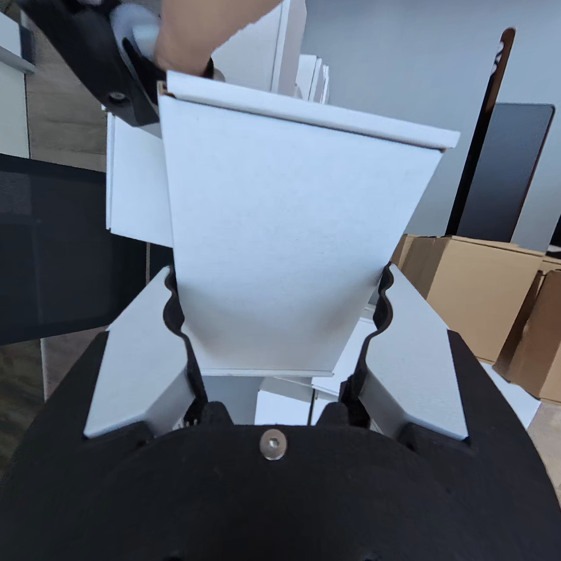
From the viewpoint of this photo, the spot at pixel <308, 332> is 14.4 centimeters away.
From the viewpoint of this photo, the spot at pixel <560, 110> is 41.5 centimeters away.
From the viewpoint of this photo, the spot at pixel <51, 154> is 157.8 centimeters away.
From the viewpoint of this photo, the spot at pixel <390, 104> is 47.1 centimeters away.
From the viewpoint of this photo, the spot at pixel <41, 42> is 145.2 centimeters away.
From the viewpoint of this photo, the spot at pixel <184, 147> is 8.5 centimeters away.
